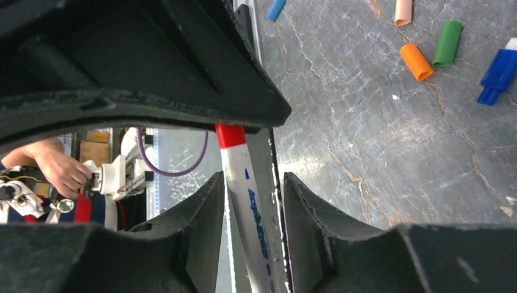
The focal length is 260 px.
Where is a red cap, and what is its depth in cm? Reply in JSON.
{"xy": [230, 135], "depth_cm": 11.7}
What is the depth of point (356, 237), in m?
0.062
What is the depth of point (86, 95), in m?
0.067
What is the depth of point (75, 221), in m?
0.879
